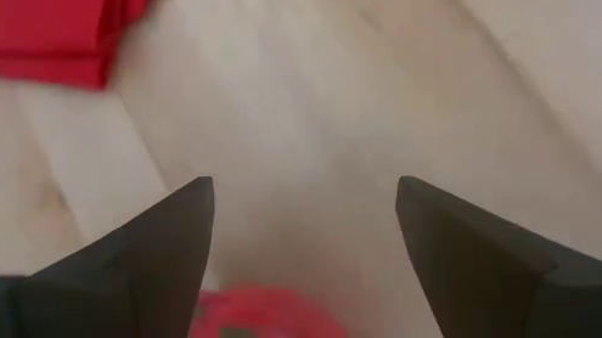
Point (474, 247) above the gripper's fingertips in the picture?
No.
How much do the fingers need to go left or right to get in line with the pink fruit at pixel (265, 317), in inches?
Left 0.6 in.
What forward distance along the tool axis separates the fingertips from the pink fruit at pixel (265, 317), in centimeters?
1.8 cm.
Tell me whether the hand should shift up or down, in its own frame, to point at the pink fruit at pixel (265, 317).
Down.
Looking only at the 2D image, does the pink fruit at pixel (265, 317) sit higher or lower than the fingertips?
Lower.
